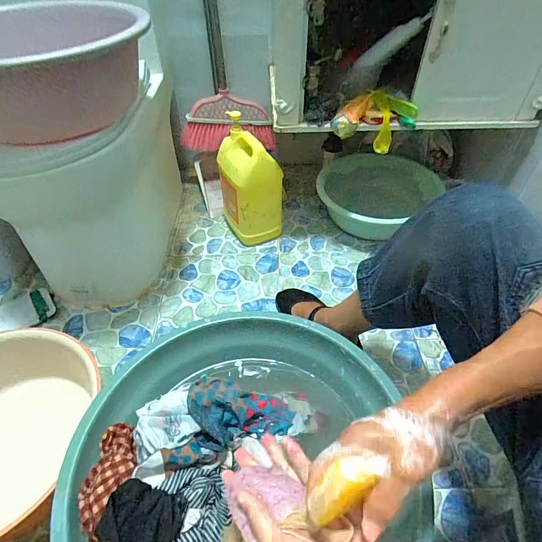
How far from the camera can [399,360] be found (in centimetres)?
80.7

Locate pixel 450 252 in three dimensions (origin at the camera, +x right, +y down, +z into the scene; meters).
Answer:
(0.214, -0.021, 0.435)

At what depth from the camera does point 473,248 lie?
424mm

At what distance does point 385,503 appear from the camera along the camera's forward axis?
0.285 metres

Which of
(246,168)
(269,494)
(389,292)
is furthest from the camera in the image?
(246,168)

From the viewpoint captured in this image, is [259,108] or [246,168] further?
[259,108]

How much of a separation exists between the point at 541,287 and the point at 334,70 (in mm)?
767

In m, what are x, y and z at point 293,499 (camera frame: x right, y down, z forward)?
(0.021, 0.215, 0.343)

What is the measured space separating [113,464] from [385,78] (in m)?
1.097

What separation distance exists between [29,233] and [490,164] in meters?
1.344

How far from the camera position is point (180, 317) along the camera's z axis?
911 mm

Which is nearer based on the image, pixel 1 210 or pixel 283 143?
pixel 1 210

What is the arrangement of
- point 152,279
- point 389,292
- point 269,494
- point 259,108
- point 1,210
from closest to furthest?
point 269,494
point 389,292
point 1,210
point 152,279
point 259,108

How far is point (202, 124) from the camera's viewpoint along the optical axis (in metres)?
1.259

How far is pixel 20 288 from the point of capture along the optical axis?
1.039 meters

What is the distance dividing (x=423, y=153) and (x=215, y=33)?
850 millimetres

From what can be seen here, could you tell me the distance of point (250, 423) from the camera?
1.997ft

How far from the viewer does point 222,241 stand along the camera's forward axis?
1113mm

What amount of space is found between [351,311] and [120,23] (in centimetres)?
89.9

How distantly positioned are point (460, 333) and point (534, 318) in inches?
4.48

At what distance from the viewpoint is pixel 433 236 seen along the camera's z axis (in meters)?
0.450

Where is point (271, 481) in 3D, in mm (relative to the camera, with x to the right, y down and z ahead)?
(1, 207, 360)
